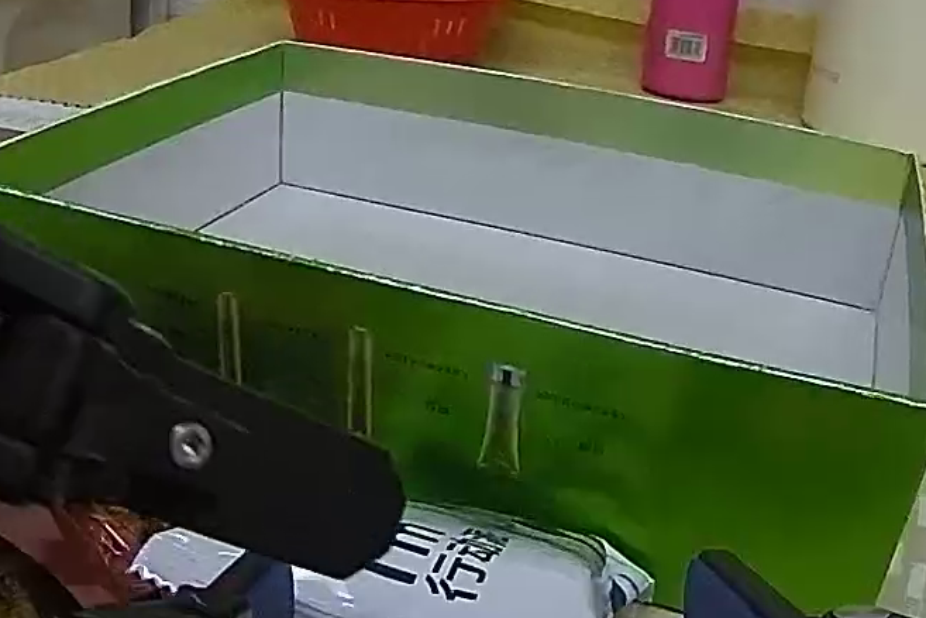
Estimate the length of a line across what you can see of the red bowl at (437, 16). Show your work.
Physical size ≈ 14.9 cm
Edges: (287, 9), (499, 12)
Size in pixels = √((499 − 287)² + (12 − 9)²) = 212 px
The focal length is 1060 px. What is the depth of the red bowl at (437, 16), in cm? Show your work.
Depth = focal length × physical size / size in pixels = 1060 × 14.9 / 212 = 74.5 cm
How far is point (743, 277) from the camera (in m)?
0.42
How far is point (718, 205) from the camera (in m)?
0.42
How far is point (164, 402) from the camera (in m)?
0.09
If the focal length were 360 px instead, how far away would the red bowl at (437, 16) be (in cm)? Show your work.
Depth = focal length × physical size / size in pixels = 360 × 14.9 / 212 = 25.3 cm
